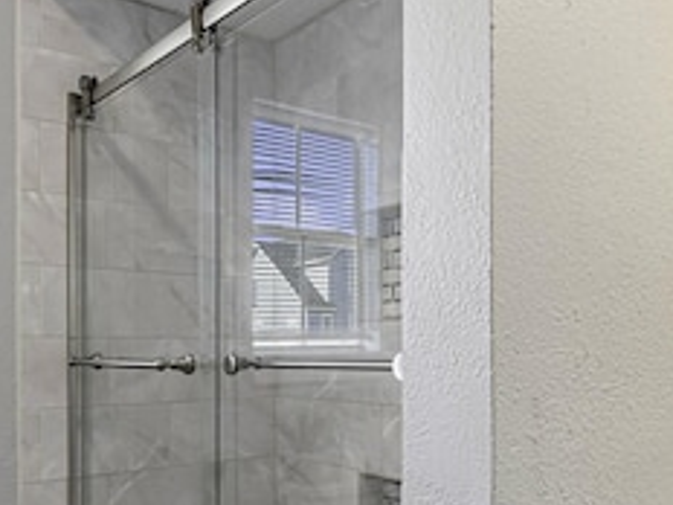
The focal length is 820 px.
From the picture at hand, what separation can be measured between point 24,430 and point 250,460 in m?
0.64

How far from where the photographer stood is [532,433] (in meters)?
0.96

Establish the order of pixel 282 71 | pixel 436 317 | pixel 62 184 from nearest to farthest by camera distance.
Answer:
pixel 436 317 → pixel 282 71 → pixel 62 184

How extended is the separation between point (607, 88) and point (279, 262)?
40.3 inches

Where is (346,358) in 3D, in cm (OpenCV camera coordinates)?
(2, 25, 189)

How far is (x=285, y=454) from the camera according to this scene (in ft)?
7.20

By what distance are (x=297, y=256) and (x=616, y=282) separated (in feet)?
3.24

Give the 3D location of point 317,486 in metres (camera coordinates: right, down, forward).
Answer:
(-0.06, 0.66, 2.24)

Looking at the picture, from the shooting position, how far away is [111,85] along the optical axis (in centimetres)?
229

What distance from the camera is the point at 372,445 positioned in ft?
7.06

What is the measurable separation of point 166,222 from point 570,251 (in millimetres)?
1366

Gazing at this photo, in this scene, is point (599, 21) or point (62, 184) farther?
point (62, 184)

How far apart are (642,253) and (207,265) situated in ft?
3.82

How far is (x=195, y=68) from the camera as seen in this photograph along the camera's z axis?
204cm

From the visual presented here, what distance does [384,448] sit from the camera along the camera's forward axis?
212 cm

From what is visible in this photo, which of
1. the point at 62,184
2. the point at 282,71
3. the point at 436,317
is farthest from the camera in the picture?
the point at 62,184

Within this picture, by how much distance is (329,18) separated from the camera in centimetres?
183

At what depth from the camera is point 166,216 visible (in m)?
2.18

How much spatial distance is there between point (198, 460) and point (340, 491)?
0.42 m

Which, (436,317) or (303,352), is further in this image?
(303,352)

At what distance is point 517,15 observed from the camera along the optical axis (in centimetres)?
99

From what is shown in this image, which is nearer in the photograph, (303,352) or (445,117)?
(445,117)

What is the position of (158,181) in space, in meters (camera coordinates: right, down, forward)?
(-0.48, -0.18, 2.20)
